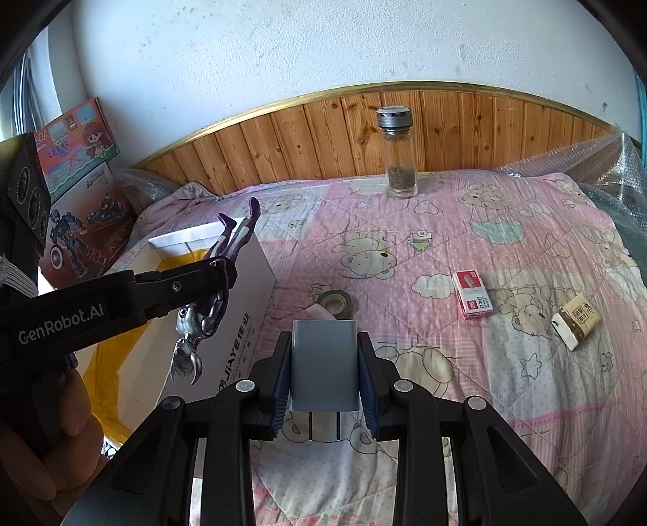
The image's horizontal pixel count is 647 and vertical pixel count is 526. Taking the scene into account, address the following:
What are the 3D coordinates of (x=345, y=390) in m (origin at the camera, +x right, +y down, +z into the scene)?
(0.009, 0.049, 0.095)

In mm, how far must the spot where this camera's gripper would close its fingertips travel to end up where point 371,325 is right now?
173

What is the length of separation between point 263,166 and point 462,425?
70.3 cm

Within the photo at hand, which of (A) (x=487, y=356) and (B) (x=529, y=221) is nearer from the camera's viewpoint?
(A) (x=487, y=356)

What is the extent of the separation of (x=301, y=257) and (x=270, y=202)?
25.7 centimetres

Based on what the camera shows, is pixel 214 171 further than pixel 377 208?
Yes

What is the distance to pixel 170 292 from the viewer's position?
0.092 metres

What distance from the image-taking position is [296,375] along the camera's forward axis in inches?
3.96

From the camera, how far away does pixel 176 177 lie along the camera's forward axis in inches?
27.53

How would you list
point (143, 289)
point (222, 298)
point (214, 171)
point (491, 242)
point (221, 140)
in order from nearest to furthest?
point (143, 289), point (222, 298), point (491, 242), point (221, 140), point (214, 171)

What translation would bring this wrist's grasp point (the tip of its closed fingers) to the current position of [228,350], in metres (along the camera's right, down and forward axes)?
(-0.102, 0.045, 0.113)

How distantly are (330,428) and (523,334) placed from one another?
0.246 meters

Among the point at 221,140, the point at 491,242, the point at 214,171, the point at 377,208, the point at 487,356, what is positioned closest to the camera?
the point at 487,356

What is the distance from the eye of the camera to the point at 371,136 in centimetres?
52.3

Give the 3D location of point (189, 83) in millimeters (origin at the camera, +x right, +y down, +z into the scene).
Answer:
(-371, -526, 460)

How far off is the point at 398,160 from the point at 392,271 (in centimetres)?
24.2

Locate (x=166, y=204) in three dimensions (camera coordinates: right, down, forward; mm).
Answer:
(-515, -229, 676)

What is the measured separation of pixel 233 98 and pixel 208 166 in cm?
23.5

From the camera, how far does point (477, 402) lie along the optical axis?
0.202 feet

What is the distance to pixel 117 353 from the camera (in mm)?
273

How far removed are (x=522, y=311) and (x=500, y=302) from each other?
0.034m

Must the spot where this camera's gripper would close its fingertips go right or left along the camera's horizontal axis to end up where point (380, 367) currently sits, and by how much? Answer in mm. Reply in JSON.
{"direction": "right", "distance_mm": 20}

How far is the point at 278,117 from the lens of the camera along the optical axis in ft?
1.714

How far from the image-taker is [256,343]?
310 millimetres

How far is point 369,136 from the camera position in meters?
0.523

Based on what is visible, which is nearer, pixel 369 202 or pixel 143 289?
pixel 143 289

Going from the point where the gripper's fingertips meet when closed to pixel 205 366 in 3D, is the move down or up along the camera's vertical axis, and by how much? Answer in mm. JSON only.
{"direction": "down", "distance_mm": 49}
